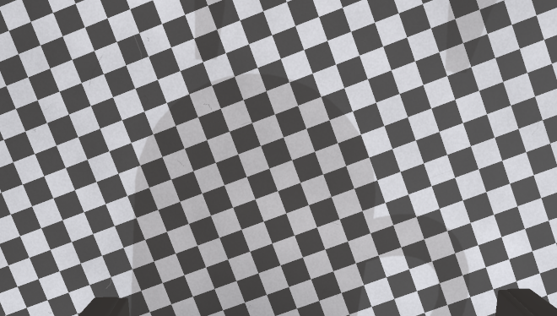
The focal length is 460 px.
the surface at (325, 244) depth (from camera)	160 millimetres.
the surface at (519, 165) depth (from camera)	156 millimetres.
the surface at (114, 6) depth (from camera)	155 millimetres.
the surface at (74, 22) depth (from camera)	156 millimetres.
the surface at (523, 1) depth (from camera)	152 millimetres.
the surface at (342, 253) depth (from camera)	160 millimetres.
